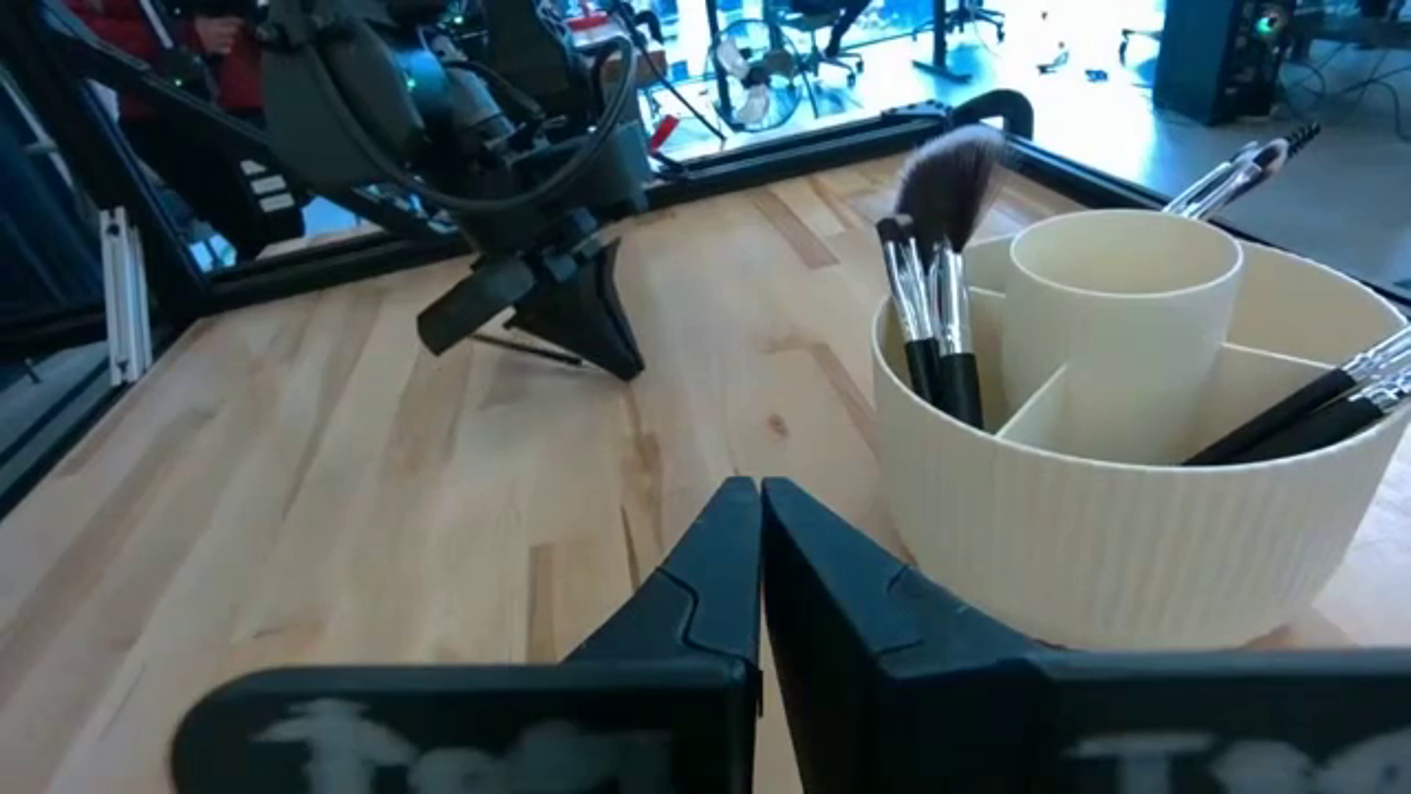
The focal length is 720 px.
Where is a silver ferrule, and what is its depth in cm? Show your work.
Pixel: (953, 296)
Opposite edges: (949, 247), (955, 353)
Size in the image = √((955 - 949)² + (353 - 247)²) = 106 px
True size ≈ 3.9 cm
Distance = focal length × true size / size in the image = 720 × 3.9 / 106 = 26.5 cm
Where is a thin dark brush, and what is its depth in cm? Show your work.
Pixel: (949, 188)
Opposite edges: (937, 241), (958, 129)
Size in the image = √((958 - 937)² + (241 - 129)²) = 114 px
True size ≈ 3.9 cm
Distance = focal length × true size / size in the image = 720 × 3.9 / 114 = 24.6 cm
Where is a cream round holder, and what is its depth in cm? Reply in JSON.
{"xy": [1118, 554], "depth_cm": 19.4}
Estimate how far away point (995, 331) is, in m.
0.262
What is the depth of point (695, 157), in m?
0.719
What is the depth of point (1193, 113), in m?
2.891
